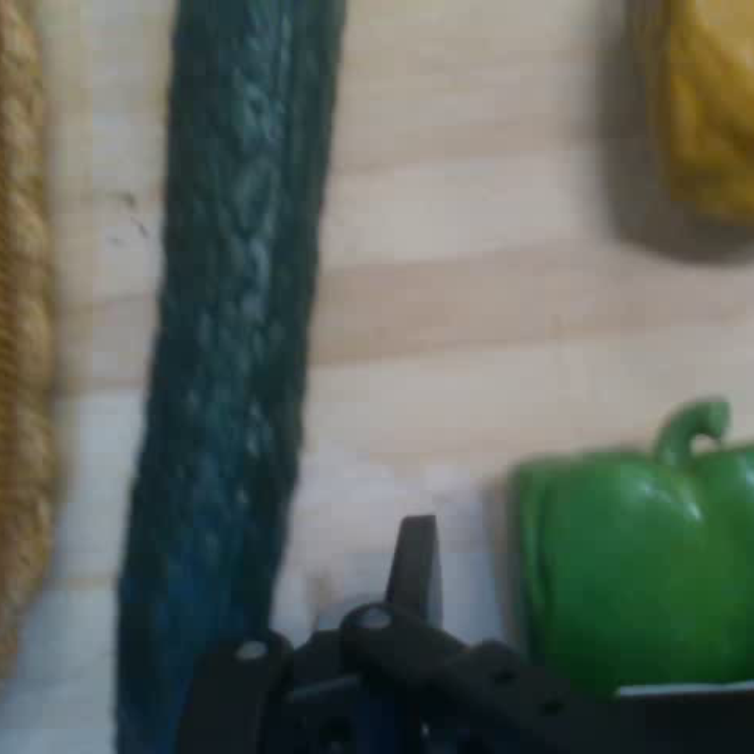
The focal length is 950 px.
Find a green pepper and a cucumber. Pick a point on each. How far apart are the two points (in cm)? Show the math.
Green pepper: pixel (690, 552), depth ~ 17.9 cm
Cucumber: pixel (234, 377), depth ~ 20.0 cm
Difference across the image ~ 9.7 cm
Depth difference = 20.0 - 17.9 = 2.1 cm
Total distance = sqrt(difference across the image**2 + depth difference**2) = sqrt(9.7**2 + 2.1**2) = 9.9 cm
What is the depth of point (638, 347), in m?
0.231
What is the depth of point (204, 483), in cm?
19.7
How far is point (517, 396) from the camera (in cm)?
23.2
